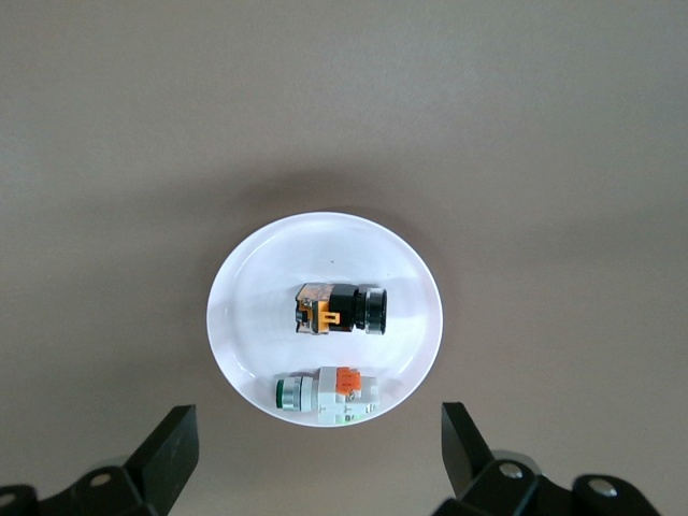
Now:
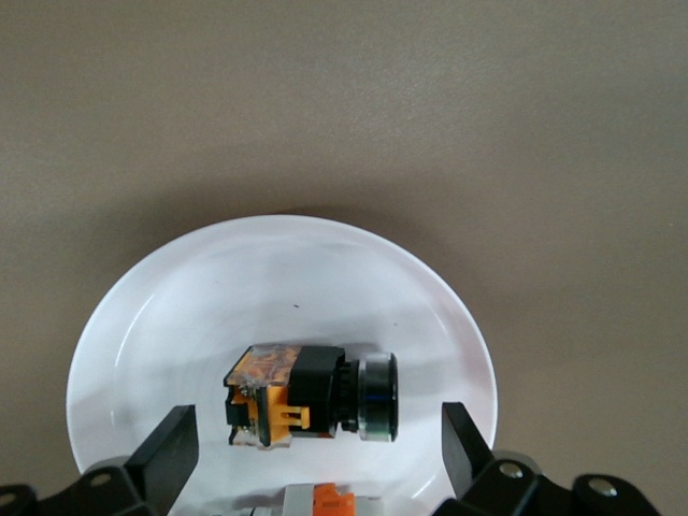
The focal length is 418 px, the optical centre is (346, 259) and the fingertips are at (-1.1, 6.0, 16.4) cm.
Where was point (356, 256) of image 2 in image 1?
[367, 235]
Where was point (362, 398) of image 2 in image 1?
[367, 311]
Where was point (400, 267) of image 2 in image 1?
[392, 242]
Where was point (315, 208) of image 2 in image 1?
[345, 207]
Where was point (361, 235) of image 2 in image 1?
[371, 224]
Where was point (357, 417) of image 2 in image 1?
[364, 321]
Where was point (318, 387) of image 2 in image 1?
[345, 303]
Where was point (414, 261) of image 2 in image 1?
[400, 241]
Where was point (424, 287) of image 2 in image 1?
[404, 254]
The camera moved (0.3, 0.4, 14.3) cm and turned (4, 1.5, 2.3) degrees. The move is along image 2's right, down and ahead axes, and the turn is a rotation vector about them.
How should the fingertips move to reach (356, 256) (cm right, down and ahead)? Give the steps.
Same point in image 1: (367, 235)
Lens distortion: small
With the camera's turn undone = (367, 235) rotated by (-4, -1.5, -2.3) degrees = (356, 264)
Shift in y = 264 - 256 = 8 px, too small to triangulate
Estimated depth ~ 17.7 cm
Right of the camera = (x - centre x) * depth / focal length = (356 - 346) * 17.7 / 418 = 0.4 cm
Down from the camera = (y - centre y) * depth / focal length = (256 - 259) * 17.7 / 418 = -0.1 cm
Offset = (right, down, depth) - fingertips = (0.4, -0.1, 17.7) - (-1.1, 6.0, 16.4) = (1.5, -6.1, 1.3) cm
Between the fingers? no
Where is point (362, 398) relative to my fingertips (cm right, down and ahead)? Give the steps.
Same point in image 1: (367, 311)
Lens distortion: small
With the camera's turn undone = (367, 311) rotated by (-4, -1.5, -2.3) degrees = (359, 340)
Shift in y = 340 - 398 = -58 px
Pixels from centre = 340 - 259 = 81 px
Depth = (focal length * move down - pixels from centre * move ahead) / shift = (418 * 0.4 - 81 * 14.3) / (-58) = (167.2 - 1158.3) / (-58) = -991.1 / (-58) = 17.1 cm
Right of the camera = (x - centre x) * depth / focal length = (362 - 346) * 17.1 / 418 = 0.7 cm
Down from the camera = (y - centre y) * depth / focal length = (398 - 259) * 17.1 / 418 = 5.7 cm
Offset = (right, down, depth) - fingertips = (0.7, 5.7, 17.1) - (-1.1, 6.0, 16.4) = (1.8, -0.3, 0.7) cm
Between the fingers? maybe
